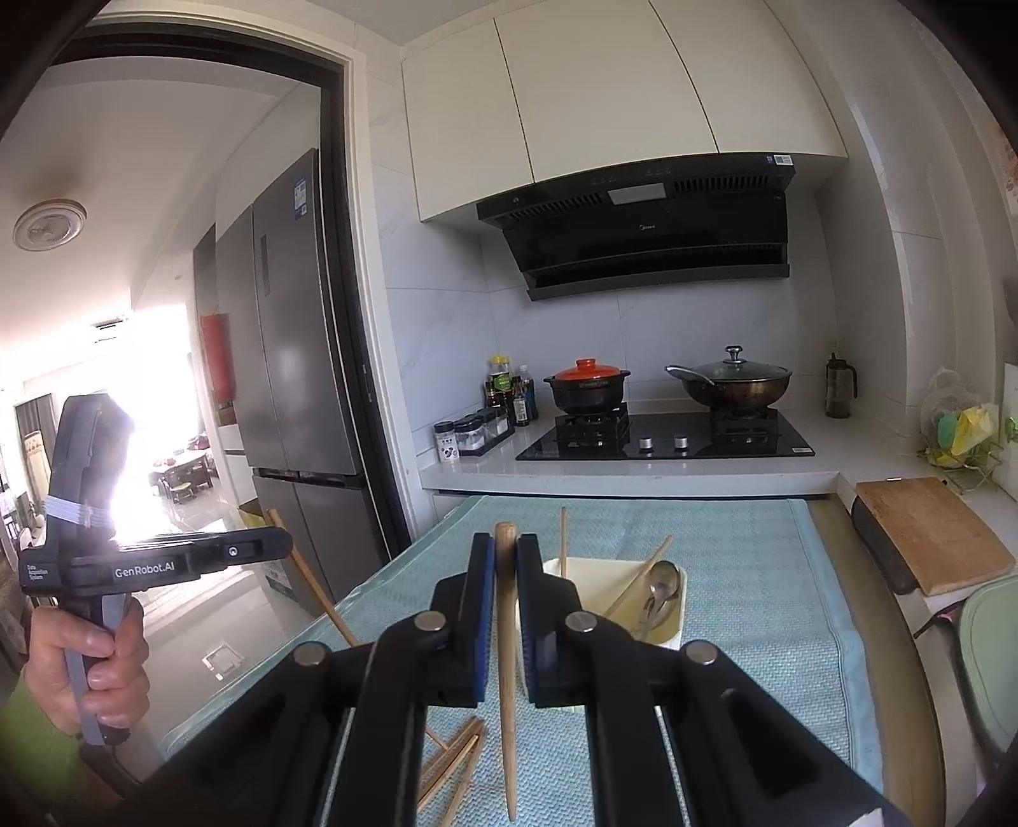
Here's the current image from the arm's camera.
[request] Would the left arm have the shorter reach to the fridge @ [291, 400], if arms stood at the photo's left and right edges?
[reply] Yes.
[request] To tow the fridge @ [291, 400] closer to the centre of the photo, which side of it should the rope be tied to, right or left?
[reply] Right.
